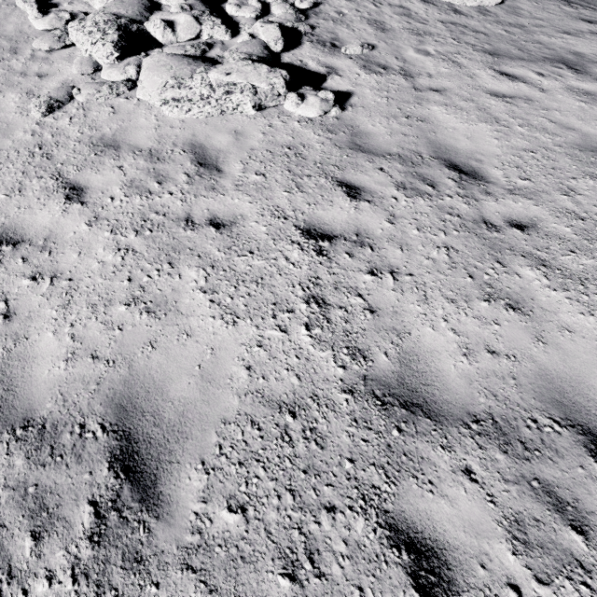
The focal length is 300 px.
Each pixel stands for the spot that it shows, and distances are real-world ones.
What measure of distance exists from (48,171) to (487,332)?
21.5ft

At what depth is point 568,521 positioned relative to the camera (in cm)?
229

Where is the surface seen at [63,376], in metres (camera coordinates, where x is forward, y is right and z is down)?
(3.02, -2.37, 0.79)

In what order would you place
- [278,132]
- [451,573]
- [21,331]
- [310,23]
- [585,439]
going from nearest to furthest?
1. [451,573]
2. [585,439]
3. [21,331]
4. [278,132]
5. [310,23]

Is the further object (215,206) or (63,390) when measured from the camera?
(215,206)

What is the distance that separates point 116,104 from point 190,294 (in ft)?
15.8

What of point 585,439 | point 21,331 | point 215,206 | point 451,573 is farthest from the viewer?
point 215,206

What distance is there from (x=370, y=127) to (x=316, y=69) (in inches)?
98.4

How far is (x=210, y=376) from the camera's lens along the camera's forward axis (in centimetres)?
300

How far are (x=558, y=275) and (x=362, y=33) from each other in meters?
7.94

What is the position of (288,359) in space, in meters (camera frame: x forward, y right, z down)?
(3.08, -0.10, 0.63)

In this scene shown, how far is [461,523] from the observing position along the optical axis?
7.52 ft

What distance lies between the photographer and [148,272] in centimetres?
366

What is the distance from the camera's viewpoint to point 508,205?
435 centimetres

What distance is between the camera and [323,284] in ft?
11.6

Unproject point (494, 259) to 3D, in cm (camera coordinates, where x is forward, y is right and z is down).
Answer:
(379, 249, -49)

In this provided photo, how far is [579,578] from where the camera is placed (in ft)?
6.90

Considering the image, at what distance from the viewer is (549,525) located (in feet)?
7.48

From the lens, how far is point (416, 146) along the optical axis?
518 centimetres

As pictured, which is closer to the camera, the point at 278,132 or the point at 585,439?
the point at 585,439

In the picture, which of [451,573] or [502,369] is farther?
[502,369]

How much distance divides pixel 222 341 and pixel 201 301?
0.58 metres

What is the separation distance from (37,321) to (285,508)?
330 cm
